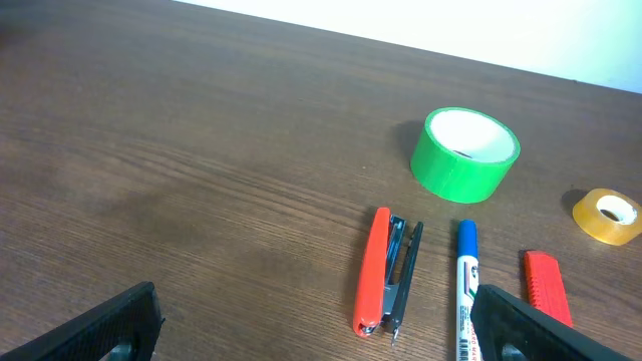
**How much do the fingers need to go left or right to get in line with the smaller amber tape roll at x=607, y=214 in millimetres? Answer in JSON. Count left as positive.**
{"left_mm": -281}

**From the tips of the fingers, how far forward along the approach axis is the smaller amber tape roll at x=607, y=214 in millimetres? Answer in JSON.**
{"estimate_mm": 203}

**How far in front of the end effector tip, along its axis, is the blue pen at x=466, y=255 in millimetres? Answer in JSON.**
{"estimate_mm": 135}

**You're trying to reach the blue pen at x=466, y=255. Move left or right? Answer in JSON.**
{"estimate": "right"}

